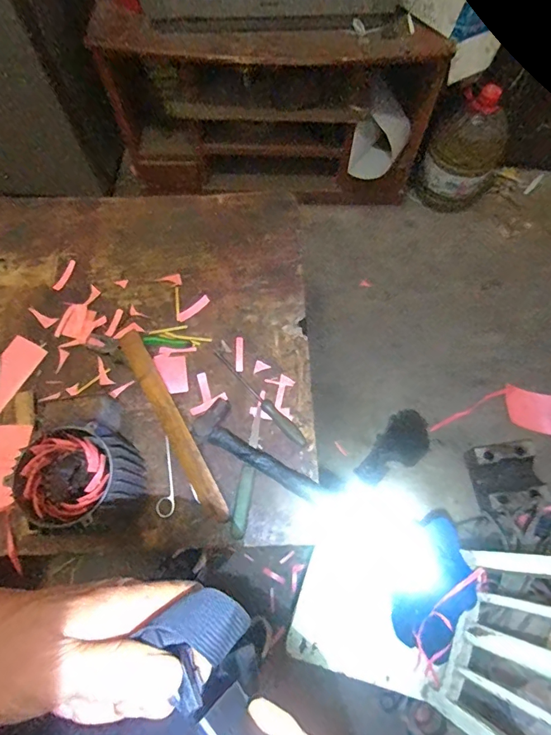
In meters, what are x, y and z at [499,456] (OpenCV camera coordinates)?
(0.650, 0.259, 1.297)

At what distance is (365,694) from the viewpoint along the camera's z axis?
45.59 inches

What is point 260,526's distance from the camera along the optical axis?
2.453ft

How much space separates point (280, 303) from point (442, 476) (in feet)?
2.709

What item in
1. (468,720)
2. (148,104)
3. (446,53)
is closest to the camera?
(468,720)

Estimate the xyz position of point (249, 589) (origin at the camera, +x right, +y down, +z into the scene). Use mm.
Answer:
(-72, 619, 1245)

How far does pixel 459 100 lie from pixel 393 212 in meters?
0.397

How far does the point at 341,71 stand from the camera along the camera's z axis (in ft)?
4.334

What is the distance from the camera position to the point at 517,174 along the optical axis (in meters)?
1.793

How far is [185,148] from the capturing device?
1531mm

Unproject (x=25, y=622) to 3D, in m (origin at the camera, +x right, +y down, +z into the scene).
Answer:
(-0.129, 0.131, 0.230)

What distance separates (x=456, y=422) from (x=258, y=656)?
90.1cm

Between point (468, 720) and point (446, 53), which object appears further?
point (446, 53)

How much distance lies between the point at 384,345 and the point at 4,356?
3.677 feet

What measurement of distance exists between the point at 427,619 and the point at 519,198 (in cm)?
161.2

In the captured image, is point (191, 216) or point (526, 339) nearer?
point (191, 216)

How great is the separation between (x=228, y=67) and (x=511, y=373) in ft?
4.297

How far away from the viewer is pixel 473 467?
4.317ft

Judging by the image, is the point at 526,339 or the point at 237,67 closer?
the point at 237,67

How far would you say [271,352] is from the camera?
0.858 metres

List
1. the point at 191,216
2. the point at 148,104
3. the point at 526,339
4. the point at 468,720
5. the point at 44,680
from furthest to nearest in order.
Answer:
1. the point at 526,339
2. the point at 148,104
3. the point at 191,216
4. the point at 468,720
5. the point at 44,680

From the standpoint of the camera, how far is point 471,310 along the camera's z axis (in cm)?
161.3

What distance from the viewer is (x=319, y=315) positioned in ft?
5.037
